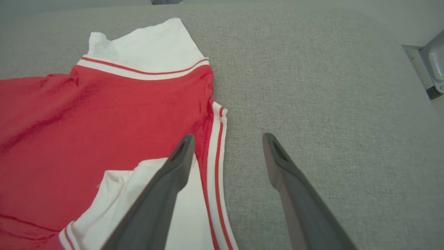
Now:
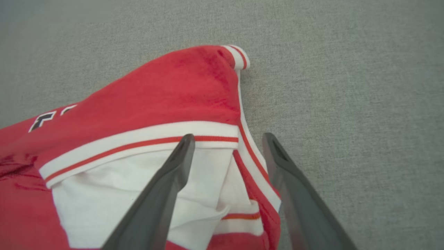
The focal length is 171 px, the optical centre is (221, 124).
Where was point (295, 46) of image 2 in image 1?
[276, 131]
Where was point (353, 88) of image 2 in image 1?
[317, 181]
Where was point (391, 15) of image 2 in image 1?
[361, 112]
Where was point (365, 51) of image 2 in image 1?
[332, 147]
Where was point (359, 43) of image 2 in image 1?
[329, 138]
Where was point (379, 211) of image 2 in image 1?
out of view
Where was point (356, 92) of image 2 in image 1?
[319, 185]
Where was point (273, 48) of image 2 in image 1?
[257, 130]
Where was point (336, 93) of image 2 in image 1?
hidden
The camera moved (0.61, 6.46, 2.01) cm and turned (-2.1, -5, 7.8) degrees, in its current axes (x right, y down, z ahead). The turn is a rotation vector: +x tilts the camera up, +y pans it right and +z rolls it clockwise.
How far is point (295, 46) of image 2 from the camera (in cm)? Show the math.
In image 1: (276, 131)
Lens distortion: small
With the camera's turn undone = (276, 131) rotated by (2.1, 5, -7.8) degrees = (293, 116)
Disparity in y = 116 - 46 = 70 px
Pixels from centre = 116 - 124 = -8 px
Depth = (focal length * move down - pixels from centre * move ahead) / disparity = (171 * 6.46 - (-8) * 2.01) / 70 = (1104.66 - (-16.08)) / 70 = 1120.74 / 70 = 16.0 cm
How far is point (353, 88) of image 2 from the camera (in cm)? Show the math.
In image 1: (317, 181)
Lens distortion: small
With the camera's turn undone = (317, 181) rotated by (2.1, 5, -7.8) degrees = (343, 162)
Disparity in y = 162 - 88 = 74 px
Pixels from centre = 162 - 124 = 38 px
Depth = (focal length * move down - pixels from centre * move ahead) / disparity = (171 * 6.46 - 38 * 2.01) / 74 = (1104.66 - 76.38) / 74 = 1028.28 / 74 = 13.9 cm
